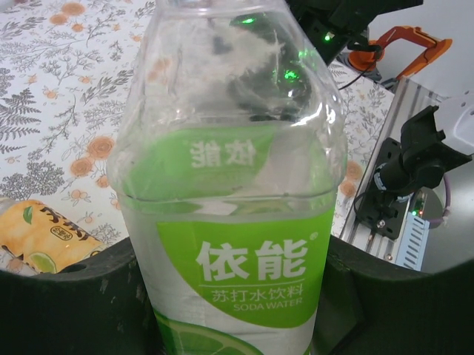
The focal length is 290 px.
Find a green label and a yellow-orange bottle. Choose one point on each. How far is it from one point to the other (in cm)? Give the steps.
Green label: at (257, 271), depth ≈ 7.1 cm
Yellow-orange bottle: at (37, 234), depth ≈ 30.1 cm
Offset in the image plane ≈ 21.5 cm
Depth offset = 30.1 - 7.1 = 23.0 cm
Straight-line distance = √(offset in the image plane² + depth offset²) = √(21.5² + 23.0²) = 31.5 cm
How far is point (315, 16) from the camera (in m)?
0.27
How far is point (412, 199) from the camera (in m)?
0.50
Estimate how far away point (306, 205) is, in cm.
6.7
